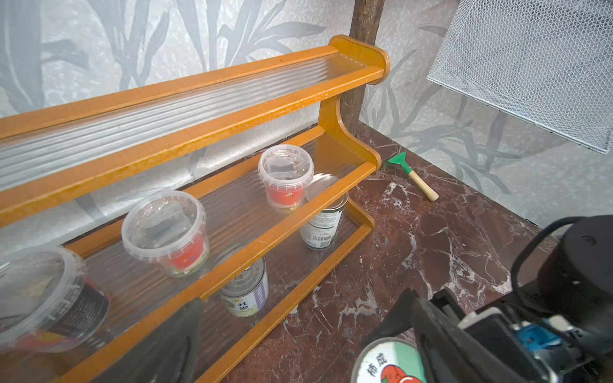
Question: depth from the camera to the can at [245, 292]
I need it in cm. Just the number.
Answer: 28.3

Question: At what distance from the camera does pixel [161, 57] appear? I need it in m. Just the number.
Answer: 0.392

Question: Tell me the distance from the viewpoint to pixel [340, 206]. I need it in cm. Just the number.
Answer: 33.6

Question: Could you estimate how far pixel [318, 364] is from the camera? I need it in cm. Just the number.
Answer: 31.9

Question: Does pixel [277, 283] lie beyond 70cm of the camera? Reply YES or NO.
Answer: NO

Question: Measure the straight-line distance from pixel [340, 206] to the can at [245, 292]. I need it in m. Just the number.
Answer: 0.177

